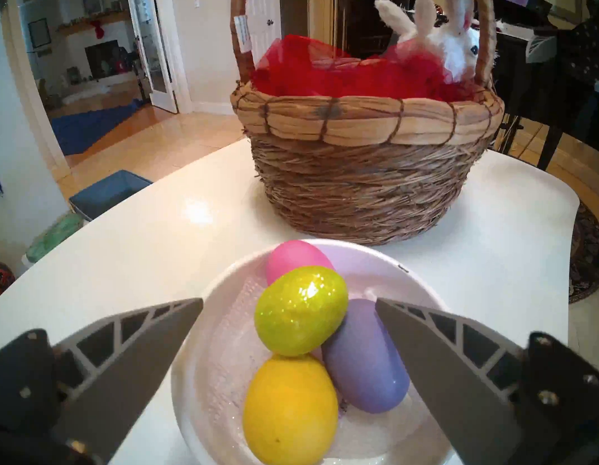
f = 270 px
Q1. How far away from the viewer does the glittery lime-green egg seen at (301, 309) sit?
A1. 10.9 cm

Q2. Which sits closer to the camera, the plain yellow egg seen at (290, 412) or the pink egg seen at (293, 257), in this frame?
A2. the plain yellow egg

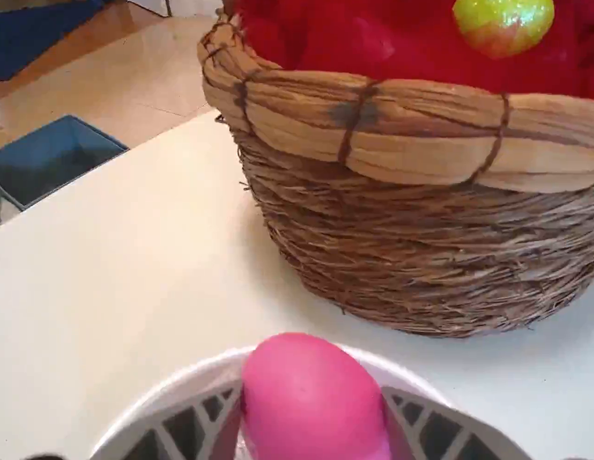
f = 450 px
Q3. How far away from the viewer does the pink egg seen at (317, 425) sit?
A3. 11.6 cm

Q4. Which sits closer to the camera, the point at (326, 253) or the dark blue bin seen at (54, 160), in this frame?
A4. the point at (326, 253)

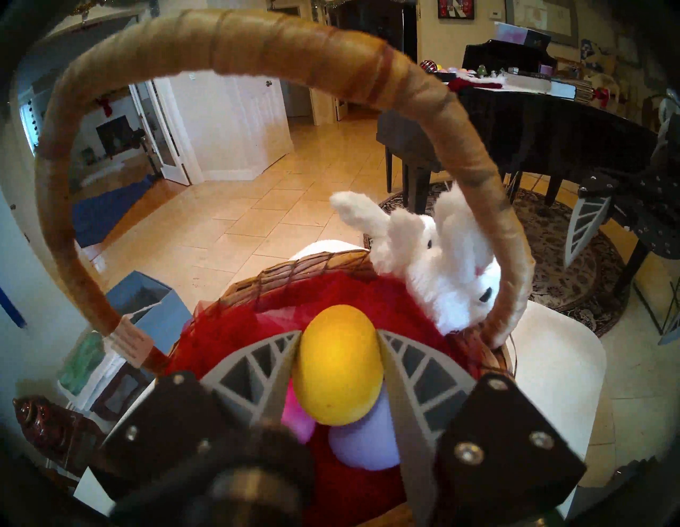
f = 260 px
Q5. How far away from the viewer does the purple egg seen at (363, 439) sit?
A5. 10.5 cm

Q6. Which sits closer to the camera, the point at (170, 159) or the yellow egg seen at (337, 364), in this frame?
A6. the yellow egg seen at (337, 364)

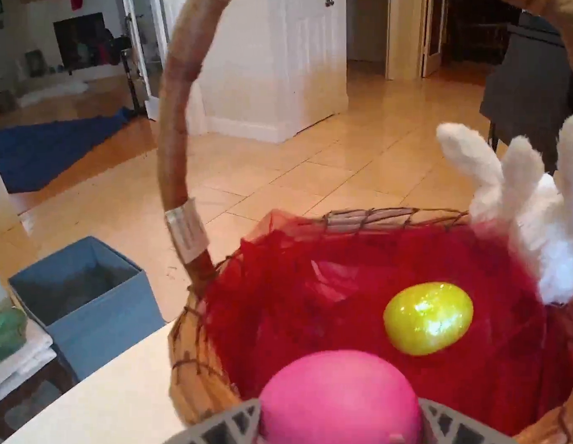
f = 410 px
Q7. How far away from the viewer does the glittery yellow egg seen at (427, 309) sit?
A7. 18.0 cm

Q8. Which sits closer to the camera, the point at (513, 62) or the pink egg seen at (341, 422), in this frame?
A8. the pink egg seen at (341, 422)

